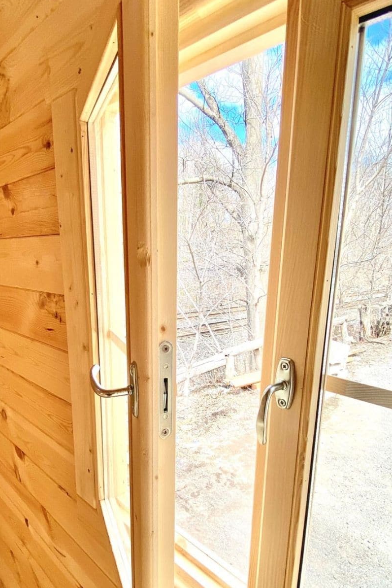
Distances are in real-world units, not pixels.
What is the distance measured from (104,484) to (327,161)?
0.85 m

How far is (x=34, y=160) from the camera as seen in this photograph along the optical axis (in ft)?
3.30

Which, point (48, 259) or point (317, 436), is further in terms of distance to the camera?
point (48, 259)

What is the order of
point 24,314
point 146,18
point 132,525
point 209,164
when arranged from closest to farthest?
point 146,18 → point 132,525 → point 209,164 → point 24,314

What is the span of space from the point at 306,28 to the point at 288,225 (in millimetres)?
252

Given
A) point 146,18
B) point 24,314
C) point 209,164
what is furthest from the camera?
point 24,314

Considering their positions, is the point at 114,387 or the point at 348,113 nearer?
the point at 348,113

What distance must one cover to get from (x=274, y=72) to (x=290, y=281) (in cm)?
41

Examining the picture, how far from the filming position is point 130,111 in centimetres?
53

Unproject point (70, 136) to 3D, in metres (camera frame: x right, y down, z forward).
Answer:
(-0.28, -0.33, 0.84)

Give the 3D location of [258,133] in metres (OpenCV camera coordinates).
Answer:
(0.13, -0.32, 0.79)

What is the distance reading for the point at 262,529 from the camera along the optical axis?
603mm

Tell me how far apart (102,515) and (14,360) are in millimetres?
658

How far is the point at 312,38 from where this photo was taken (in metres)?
0.54

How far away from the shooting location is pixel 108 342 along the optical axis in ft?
2.96

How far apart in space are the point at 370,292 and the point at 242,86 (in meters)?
0.52

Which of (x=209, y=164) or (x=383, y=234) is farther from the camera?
(x=209, y=164)

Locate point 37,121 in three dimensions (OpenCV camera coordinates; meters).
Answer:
(-0.41, -0.43, 0.99)

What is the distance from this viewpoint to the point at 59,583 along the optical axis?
1141 millimetres

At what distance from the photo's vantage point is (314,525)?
567 millimetres

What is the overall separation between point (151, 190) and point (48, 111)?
0.62 metres

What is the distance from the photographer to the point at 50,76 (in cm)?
91

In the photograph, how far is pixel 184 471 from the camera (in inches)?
37.4
